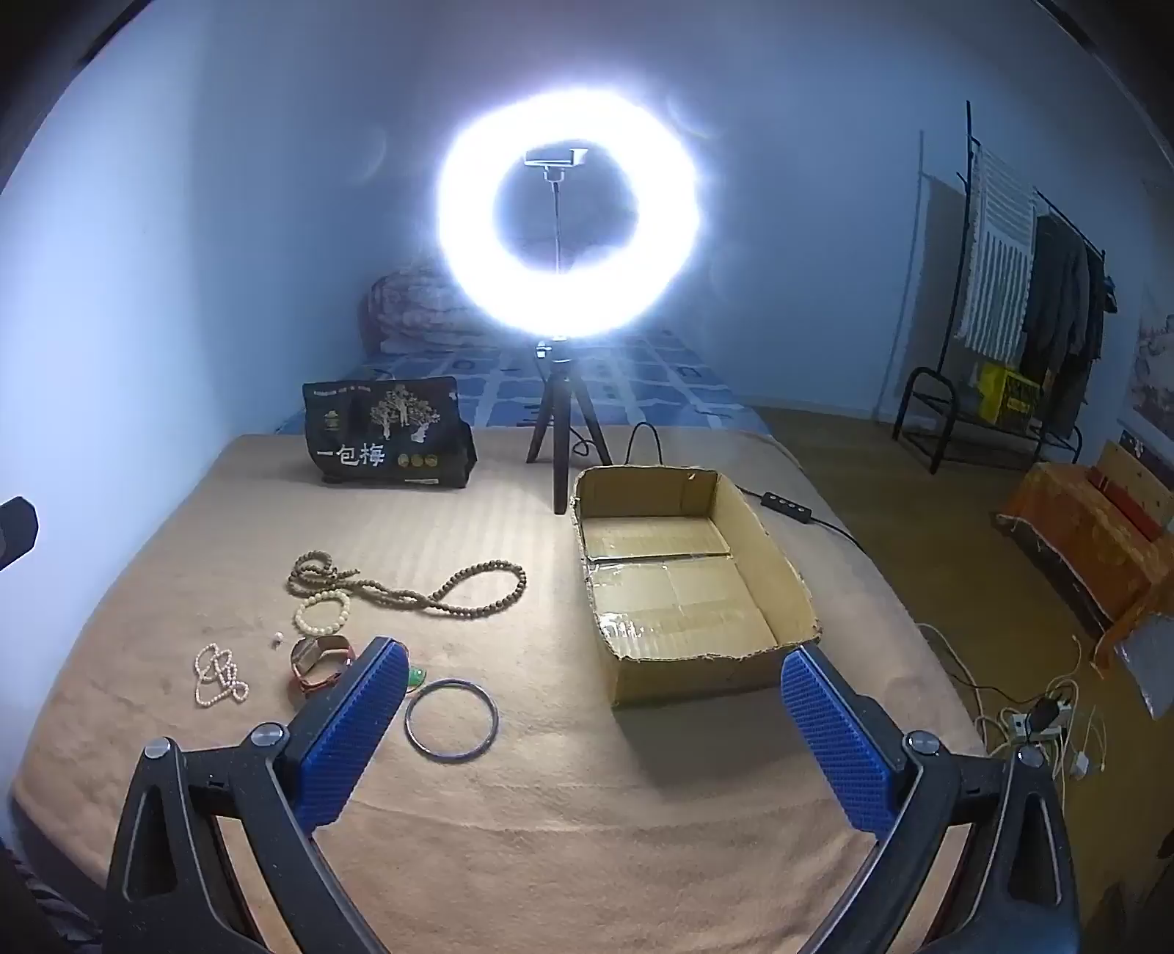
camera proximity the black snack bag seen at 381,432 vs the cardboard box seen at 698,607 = the cardboard box
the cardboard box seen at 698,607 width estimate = 7.3 inches
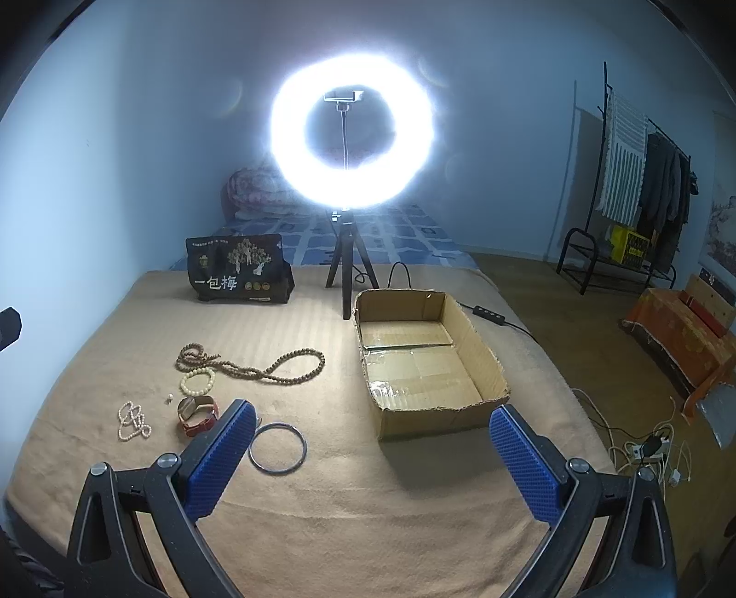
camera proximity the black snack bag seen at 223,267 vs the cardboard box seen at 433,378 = the cardboard box
